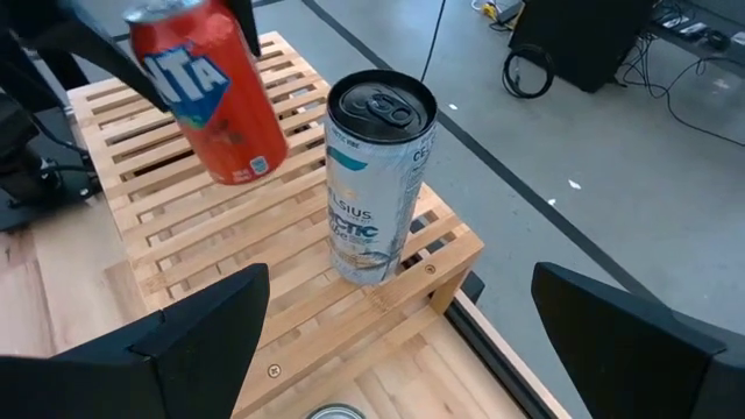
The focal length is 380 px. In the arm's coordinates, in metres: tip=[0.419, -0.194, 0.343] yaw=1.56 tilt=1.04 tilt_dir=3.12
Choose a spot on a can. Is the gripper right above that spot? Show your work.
Can: at (381, 103)
Spot straight below the gripper: (375, 408)
Offset right in the picture ~ -0.004 m
Offset up in the picture ~ 0.105 m
Picture right, in the arm's axes = (cos(yaw), sin(yaw)) = (cos(1.56), sin(1.56)) = (0.011, 1.000)
Picture up, in the arm's axes = (-sin(yaw), cos(yaw)) = (-1.000, 0.011)
Move = offset right * picture right + offset up * picture up = -0.004 * (0.011, 1.000) + 0.105 * (-1.000, 0.011) = (-0.105, -0.003) m
New position = tip + move = (0.419, -0.194) + (-0.105, -0.003) = (0.314, -0.197) m
Length of the move = sqrt((-0.105)**2 + (-0.003)**2) = 0.105 m
Lined up (within 0.02 m)? 0.105 >= 0.02, so no
